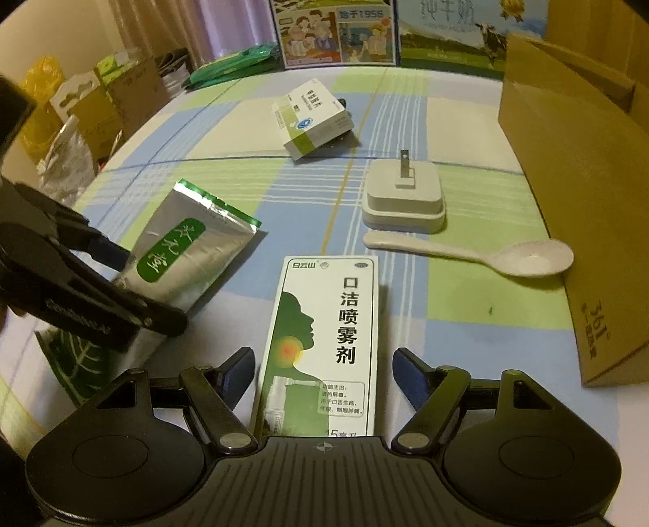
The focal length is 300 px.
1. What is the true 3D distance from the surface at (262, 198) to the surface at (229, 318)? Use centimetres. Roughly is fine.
12cm.
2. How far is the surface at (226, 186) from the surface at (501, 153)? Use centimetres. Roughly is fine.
30cm.
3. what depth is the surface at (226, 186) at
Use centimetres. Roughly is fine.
29cm.
